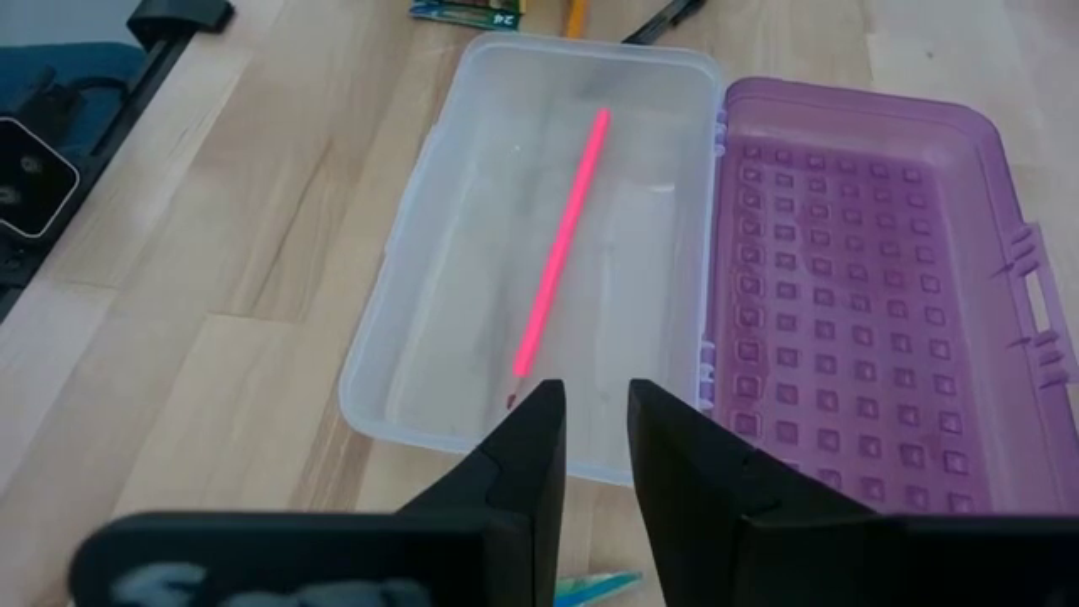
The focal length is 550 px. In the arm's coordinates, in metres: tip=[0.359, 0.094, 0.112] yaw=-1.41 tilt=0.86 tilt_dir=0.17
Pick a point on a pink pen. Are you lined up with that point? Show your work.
Pink pen: at (585, 169)
Spot straight below the gripper: (577, 485)
Error right in the image: about 0.011 m
Error up in the image: about 0.164 m
Image right, in the arm's axes = (cos(yaw), sin(yaw)) = (cos(-1.41), sin(-1.41)) = (0.160, -0.987)
Image up, in the arm's axes = (-sin(yaw), cos(yaw)) = (0.987, 0.160)
Move = error right * image right + error up * image up = 0.011 * (0.160, -0.987) + 0.164 * (0.987, 0.160) = (0.164, 0.015) m
Goal = tip + move = (0.359, 0.094) + (0.164, 0.015) = (0.523, 0.109) m
Distance to move = sqrt(0.164^2 + 0.015^2) = 0.165 m
Lined up (within 0.02 m)? 0.165 >= 0.02, so no
